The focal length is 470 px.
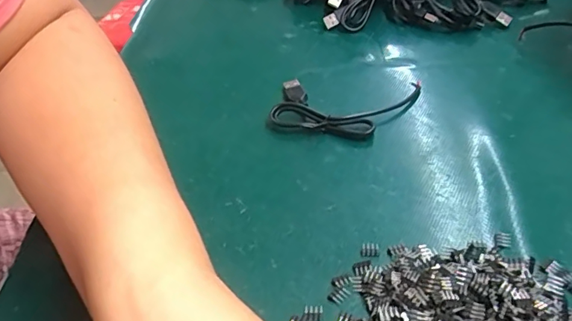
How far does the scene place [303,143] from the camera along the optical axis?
0.341 metres

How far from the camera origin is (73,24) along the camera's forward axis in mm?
253

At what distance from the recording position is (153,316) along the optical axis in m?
0.143

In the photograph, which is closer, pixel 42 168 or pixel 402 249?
pixel 42 168

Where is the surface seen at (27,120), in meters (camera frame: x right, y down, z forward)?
(-0.121, -0.019, 0.221)

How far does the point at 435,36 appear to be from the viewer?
17.37 inches

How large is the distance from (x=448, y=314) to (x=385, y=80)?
21.6 cm

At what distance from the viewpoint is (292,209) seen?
0.964 feet

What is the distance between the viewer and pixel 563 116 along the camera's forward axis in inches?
13.05

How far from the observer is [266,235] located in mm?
281

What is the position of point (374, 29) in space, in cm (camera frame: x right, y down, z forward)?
(8.7, -12.8, 46.4)

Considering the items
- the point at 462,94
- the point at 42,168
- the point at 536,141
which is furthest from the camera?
the point at 462,94

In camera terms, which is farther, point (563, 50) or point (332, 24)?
point (332, 24)

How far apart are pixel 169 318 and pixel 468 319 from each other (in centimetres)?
13.8

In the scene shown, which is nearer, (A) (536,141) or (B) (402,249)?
(B) (402,249)

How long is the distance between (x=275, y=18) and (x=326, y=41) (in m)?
0.083

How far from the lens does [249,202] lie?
300 millimetres

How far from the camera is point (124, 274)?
0.497 feet

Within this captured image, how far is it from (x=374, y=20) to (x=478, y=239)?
0.929 ft

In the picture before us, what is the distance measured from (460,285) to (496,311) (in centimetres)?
1.9

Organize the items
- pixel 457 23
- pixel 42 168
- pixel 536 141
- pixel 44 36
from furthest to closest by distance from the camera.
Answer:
pixel 457 23 → pixel 536 141 → pixel 44 36 → pixel 42 168

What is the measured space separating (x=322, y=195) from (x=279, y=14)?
0.282 m

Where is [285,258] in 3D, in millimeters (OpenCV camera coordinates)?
(0, 56, 269)
